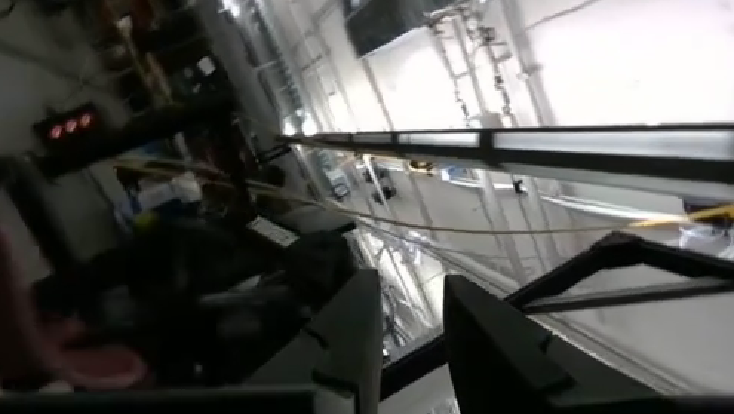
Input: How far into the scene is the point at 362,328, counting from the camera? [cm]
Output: Roughly 7.6 centimetres
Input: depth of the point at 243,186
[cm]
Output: Roughly 119.7 centimetres
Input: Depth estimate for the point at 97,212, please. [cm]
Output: Roughly 109.1 centimetres
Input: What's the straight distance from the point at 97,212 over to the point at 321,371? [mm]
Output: Roughly 1193 millimetres
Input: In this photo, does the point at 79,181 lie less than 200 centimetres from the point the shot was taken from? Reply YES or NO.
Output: YES
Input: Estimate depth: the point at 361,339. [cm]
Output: Roughly 7.2 centimetres
